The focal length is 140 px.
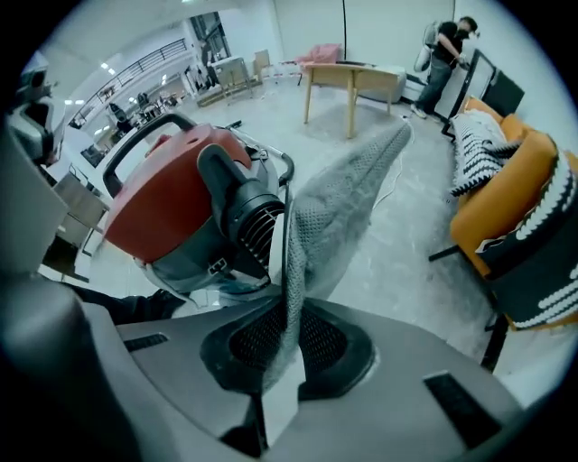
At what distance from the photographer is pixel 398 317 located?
343 millimetres

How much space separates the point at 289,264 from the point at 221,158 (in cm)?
9.8

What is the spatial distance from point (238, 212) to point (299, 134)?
1030mm

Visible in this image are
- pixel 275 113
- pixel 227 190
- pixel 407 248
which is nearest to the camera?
pixel 227 190

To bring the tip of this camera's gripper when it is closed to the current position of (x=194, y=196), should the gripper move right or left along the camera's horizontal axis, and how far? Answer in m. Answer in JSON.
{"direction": "left", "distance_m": 0.079}

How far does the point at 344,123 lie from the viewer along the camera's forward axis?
891mm

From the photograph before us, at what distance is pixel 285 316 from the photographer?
3.72 inches

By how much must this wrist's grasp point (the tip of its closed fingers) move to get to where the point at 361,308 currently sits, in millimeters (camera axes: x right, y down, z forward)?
(243, 194, 275)

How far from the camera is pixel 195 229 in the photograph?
0.408 ft

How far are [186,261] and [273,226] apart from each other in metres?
0.121

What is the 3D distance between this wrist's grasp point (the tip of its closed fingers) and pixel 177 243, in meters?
0.118

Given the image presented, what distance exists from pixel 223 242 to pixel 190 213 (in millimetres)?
52

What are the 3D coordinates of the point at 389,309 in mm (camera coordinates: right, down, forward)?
(336, 260, 360)

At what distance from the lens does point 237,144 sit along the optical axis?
14.9cm

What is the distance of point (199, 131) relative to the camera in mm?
114

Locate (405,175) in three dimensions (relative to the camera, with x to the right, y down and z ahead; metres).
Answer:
(0.639, -0.315, 0.588)

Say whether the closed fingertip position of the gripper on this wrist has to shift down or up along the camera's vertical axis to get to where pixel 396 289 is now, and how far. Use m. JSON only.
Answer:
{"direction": "down", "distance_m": 0.145}

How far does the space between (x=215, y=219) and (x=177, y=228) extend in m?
0.041

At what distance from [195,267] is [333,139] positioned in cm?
101.6

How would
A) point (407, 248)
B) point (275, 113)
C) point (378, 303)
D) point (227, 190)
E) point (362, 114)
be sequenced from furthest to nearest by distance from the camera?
1. point (275, 113)
2. point (362, 114)
3. point (407, 248)
4. point (378, 303)
5. point (227, 190)

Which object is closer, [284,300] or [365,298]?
[284,300]

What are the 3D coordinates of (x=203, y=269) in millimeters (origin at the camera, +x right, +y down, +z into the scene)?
(-109, 47, 155)

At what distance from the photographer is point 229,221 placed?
0.361 feet

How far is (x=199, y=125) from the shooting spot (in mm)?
129

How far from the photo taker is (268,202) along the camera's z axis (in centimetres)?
10.8

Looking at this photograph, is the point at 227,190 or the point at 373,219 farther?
the point at 373,219

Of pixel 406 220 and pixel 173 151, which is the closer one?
pixel 173 151
